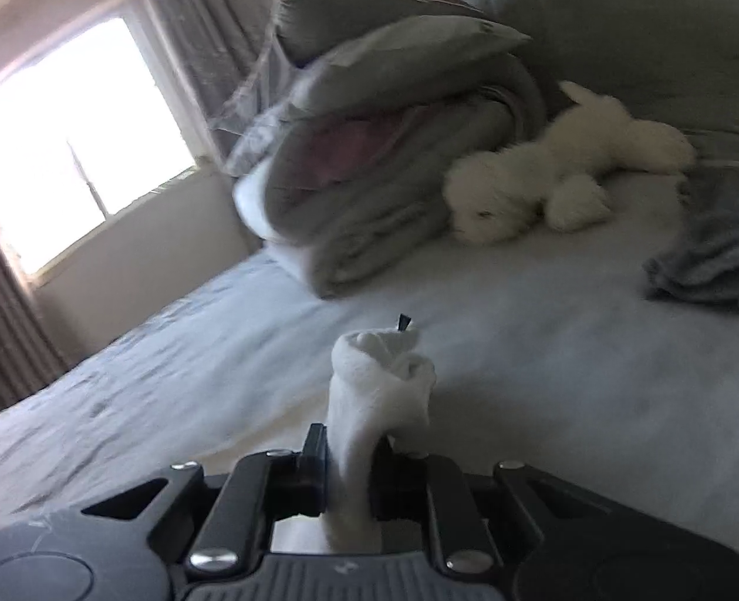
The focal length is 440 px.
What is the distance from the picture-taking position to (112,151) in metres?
2.106

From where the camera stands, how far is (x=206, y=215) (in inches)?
88.24

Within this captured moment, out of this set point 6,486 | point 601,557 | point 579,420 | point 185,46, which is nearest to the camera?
point 601,557

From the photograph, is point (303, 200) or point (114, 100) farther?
point (114, 100)

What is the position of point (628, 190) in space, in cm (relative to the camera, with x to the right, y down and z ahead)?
(28.8, -12.5, 41.1)

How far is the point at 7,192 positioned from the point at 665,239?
2872 millimetres

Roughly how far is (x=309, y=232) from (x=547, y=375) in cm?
42.2

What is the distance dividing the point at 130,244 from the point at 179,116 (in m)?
0.778

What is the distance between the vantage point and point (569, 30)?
54.0 centimetres

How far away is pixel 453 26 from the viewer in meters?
0.529

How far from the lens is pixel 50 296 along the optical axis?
1.982 metres

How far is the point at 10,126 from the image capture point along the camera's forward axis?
5.830 ft

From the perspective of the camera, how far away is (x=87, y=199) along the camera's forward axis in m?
2.089

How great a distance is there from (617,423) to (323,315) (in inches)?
15.61

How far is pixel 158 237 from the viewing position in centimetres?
217.7

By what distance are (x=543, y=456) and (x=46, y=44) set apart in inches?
117.59

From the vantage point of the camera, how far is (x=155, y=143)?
220.1 centimetres

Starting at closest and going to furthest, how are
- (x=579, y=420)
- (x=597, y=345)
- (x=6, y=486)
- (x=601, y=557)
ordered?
1. (x=601, y=557)
2. (x=579, y=420)
3. (x=597, y=345)
4. (x=6, y=486)

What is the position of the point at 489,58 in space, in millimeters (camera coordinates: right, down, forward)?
(202, -401, 624)

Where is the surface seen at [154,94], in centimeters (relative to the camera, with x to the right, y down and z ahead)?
(-123.5, -123.8, 213.6)

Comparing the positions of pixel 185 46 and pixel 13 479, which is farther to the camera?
pixel 185 46

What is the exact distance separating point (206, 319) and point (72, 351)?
1.821m

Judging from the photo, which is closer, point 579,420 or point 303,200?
point 579,420
